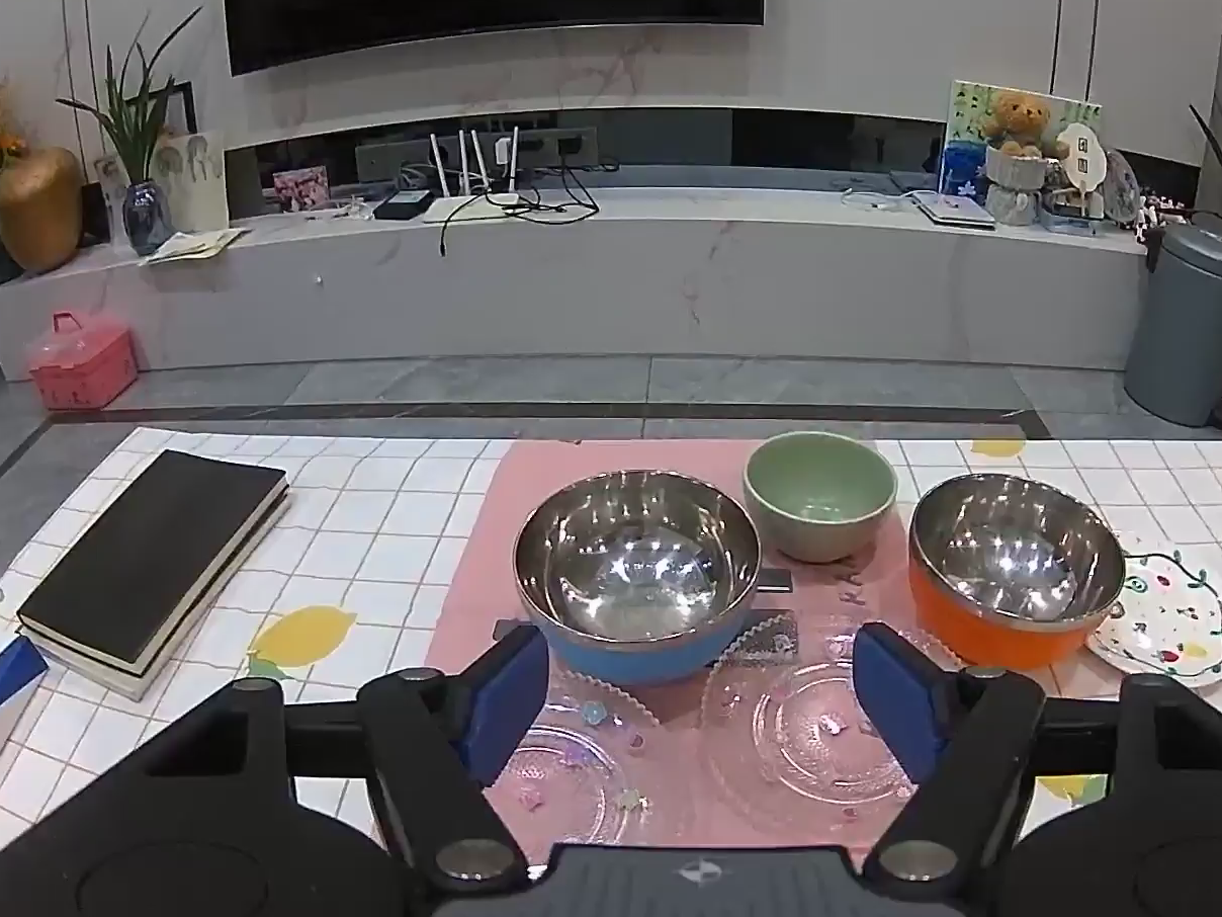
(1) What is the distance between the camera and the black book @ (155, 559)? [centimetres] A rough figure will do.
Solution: 42 centimetres
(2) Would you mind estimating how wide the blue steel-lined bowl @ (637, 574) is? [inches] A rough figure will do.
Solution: 5 inches
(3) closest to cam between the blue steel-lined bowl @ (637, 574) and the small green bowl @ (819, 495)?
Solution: the blue steel-lined bowl
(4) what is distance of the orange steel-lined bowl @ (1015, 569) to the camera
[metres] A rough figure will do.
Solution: 0.41 metres
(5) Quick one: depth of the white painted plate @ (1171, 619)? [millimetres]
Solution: 417 millimetres
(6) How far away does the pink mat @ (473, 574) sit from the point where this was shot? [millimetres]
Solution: 463 millimetres
